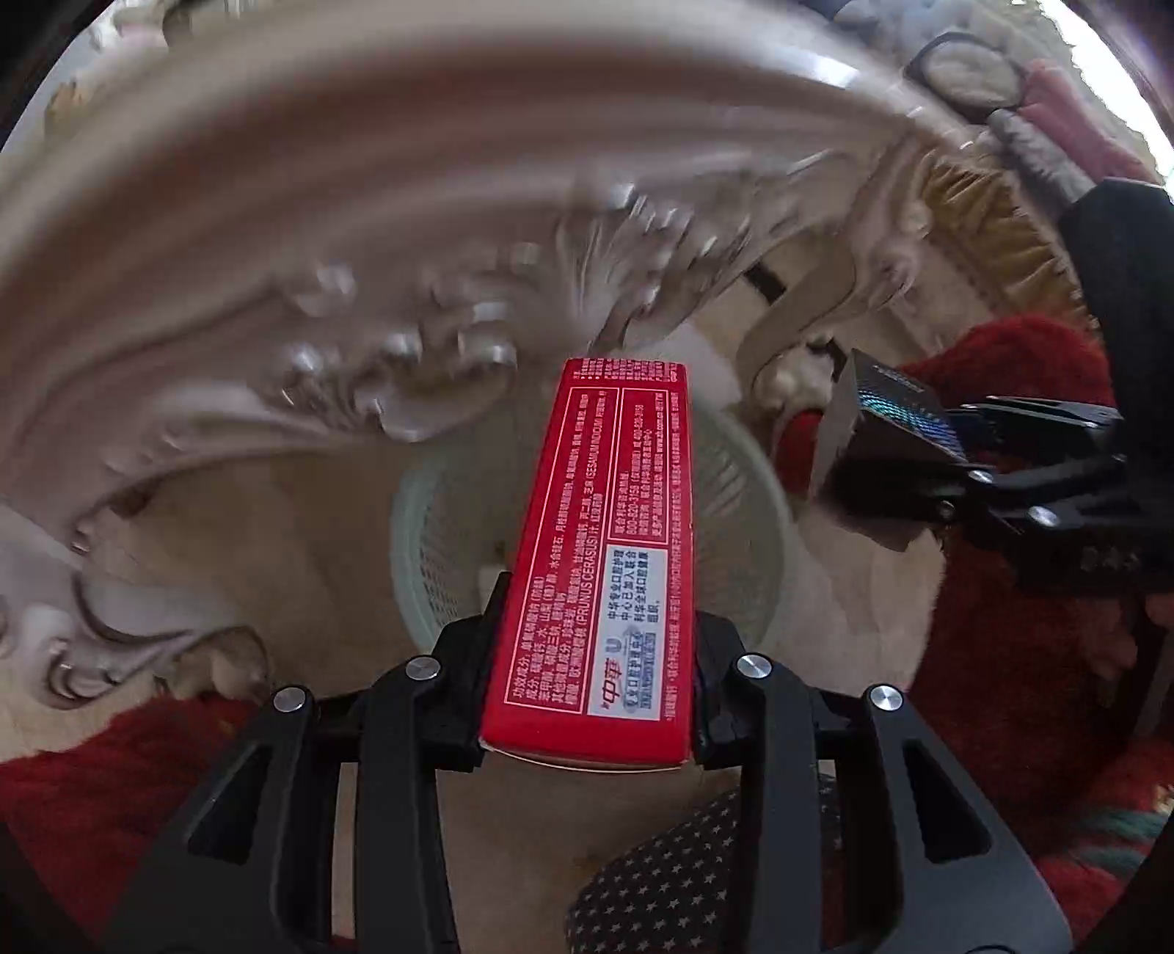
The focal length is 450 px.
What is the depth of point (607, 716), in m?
0.064
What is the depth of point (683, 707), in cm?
6.5
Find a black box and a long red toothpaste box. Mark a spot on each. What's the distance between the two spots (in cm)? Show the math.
Black box: at (888, 425), depth ≈ 9.6 cm
Long red toothpaste box: at (602, 544), depth ≈ 8.5 cm
Offset across the image ≈ 7.8 cm
Depth offset = 9.6 - 8.5 = 1.1 cm
Straight-line distance = √(offset across the image² + depth offset²) = √(7.8² + 1.1²) = 7.9 cm
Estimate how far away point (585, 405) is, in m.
0.109
